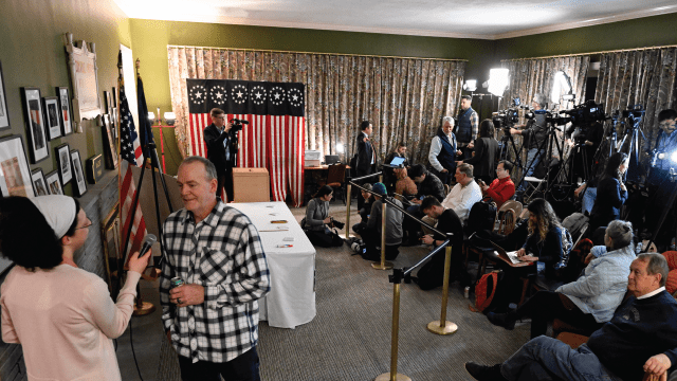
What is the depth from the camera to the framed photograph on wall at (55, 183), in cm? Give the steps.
Edges: (53, 170), (59, 194)
Actual span parallel to the image plane ≈ 14.7 cm
Apparent span = √((59 - 53)² + (194 - 170)²) = 25 px
Focal length ≈ 420 px
Distance = focal length · actual span / apparent span = 420 · 14.7 / 25 = 247.0 cm
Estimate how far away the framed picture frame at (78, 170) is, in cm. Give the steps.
Edges: (74, 150), (82, 195)
Actual span parallel to the image plane ≈ 33.5 cm
Apparent span = √((82 - 74)² + (195 - 150)²) = 46 px
Distance = focal length · actual span / apparent span = 420 · 33.5 / 46 = 305.9 cm
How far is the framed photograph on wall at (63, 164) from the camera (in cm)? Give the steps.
Edges: (61, 144), (67, 183)
Actual span parallel to the image plane ≈ 26.0 cm
Apparent span = √((67 - 61)² + (183 - 144)²) = 39 px
Distance = focal length · actual span / apparent span = 420 · 26.0 / 39 = 280.0 cm
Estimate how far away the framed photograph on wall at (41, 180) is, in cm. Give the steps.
Edges: (35, 168), (42, 195)
Actual span parallel to the image plane ≈ 14.5 cm
Apparent span = √((42 - 35)² + (195 - 168)²) = 28 px
Distance = focal length · actual span / apparent span = 420 · 14.5 / 28 = 217.5 cm
